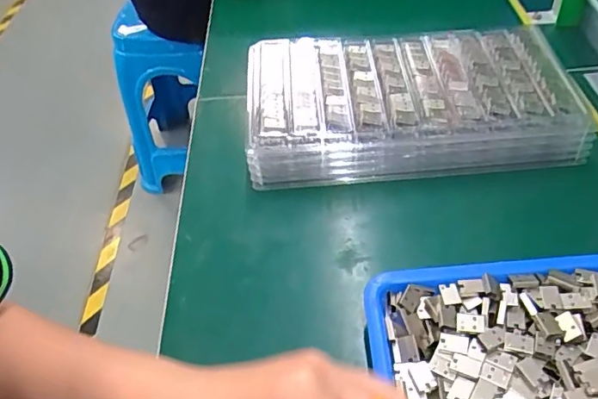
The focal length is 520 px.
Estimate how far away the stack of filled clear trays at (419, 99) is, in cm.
50.2
